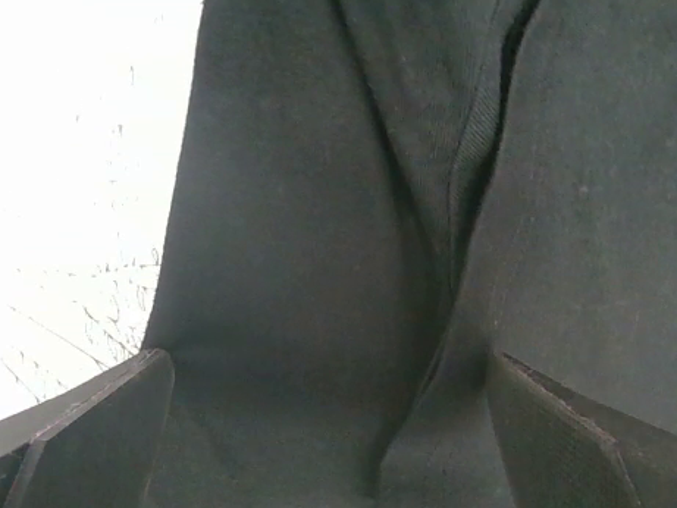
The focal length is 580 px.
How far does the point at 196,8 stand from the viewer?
0.133 meters

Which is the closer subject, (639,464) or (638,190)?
(639,464)

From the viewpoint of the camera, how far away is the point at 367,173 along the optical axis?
13.8 cm

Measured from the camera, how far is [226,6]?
125 millimetres

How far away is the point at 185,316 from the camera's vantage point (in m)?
0.138

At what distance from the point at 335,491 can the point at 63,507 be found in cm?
8.4

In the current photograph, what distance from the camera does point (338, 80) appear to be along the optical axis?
0.132 metres

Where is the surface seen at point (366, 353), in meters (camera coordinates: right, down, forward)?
(0.007, 0.026, 0.148)

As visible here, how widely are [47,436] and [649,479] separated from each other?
8.6cm

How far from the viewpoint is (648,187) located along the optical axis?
0.148 metres

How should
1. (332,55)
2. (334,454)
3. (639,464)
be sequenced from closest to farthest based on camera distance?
1. (639,464)
2. (332,55)
3. (334,454)

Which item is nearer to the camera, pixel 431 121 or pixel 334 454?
pixel 431 121

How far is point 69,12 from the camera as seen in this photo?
129 mm

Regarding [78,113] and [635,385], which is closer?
[78,113]

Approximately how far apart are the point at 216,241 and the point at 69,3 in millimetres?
61

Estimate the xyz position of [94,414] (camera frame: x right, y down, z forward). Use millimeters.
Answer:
(-44, 29, 101)

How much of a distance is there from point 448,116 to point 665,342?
0.295 feet

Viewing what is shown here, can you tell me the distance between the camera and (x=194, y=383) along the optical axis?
0.471ft

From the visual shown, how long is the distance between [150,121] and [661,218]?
13.1 cm

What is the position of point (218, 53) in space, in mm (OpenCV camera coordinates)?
(-26, -43, 127)

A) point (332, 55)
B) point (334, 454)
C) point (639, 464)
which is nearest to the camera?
point (639, 464)

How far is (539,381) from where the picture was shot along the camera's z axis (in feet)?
0.388

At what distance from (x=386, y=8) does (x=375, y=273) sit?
60 mm
